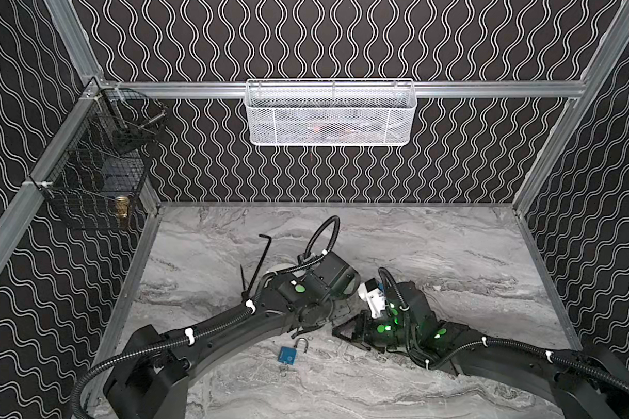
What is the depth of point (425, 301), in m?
0.664
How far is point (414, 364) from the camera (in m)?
0.901
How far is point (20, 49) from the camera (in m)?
0.708
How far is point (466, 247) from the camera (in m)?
1.119
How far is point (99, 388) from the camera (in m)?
0.882
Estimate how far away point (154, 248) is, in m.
1.127
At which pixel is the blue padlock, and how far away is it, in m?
(286, 354), 0.908 m
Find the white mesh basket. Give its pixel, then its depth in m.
(377, 117), 0.959 m
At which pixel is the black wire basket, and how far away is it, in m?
(99, 179), 0.931 m
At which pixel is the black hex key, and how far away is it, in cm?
(263, 254), 110.1 cm
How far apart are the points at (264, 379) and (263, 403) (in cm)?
5.5
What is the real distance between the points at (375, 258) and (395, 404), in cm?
39.5
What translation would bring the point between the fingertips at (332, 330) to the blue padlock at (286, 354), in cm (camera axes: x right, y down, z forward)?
-10.5, 7.7, 8.3
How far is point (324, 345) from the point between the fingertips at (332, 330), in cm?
12.1
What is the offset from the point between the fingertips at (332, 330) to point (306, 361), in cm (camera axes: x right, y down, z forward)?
-5.9, 9.3, 8.3
